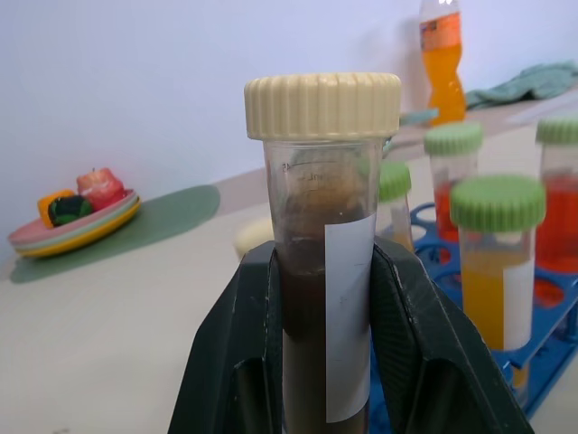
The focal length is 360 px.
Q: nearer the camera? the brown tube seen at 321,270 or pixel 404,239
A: the brown tube seen at 321,270
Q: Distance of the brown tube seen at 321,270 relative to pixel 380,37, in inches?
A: approximately 26.0 in
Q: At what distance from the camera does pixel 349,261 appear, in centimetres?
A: approximately 7.7 cm
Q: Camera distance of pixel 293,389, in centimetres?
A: approximately 9.1 cm
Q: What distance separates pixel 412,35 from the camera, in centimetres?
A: approximately 63.3 cm
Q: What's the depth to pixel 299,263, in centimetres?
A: approximately 7.9 cm
